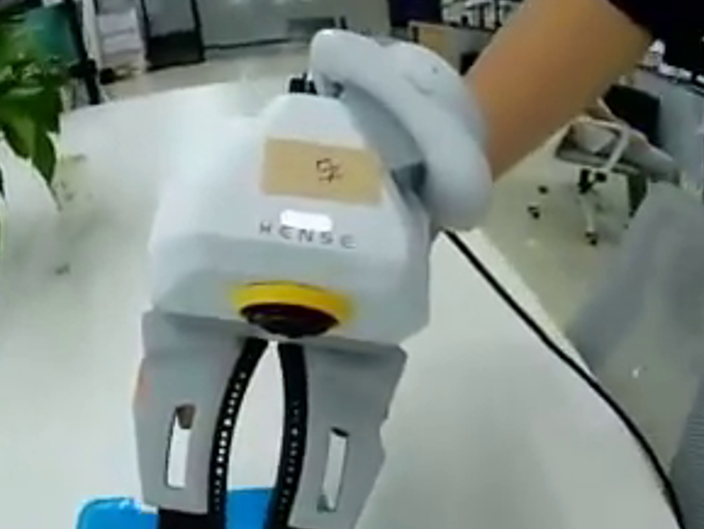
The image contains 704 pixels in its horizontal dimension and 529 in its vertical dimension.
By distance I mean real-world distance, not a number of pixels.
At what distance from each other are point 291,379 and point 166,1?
22.087ft

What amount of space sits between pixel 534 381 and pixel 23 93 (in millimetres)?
528

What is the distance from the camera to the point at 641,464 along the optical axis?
30.4 cm

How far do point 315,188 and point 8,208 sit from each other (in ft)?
2.70

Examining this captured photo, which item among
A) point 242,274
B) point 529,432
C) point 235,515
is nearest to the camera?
point 242,274

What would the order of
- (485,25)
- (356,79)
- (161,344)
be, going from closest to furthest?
(356,79)
(161,344)
(485,25)

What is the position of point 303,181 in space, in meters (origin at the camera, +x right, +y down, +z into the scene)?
(-0.010, -0.018, 0.110)

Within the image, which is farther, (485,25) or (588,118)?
(485,25)

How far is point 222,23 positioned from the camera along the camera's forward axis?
19.168 feet

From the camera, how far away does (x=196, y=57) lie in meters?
6.00

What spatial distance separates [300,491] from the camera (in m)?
0.15

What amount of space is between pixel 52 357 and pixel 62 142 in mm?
918

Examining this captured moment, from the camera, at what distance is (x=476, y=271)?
513 millimetres

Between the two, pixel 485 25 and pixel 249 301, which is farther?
pixel 485 25

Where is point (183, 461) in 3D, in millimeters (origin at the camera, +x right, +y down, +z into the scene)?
(-52, 62, 146)

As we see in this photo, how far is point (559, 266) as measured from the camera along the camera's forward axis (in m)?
2.12

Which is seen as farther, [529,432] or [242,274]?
[529,432]

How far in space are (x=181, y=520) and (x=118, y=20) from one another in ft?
22.50

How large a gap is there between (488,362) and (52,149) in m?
0.51

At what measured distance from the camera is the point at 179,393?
150 millimetres

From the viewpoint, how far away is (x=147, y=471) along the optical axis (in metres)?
0.14

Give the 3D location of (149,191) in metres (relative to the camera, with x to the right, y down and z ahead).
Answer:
(-0.291, -0.117, 0.719)

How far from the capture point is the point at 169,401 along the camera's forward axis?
149 mm
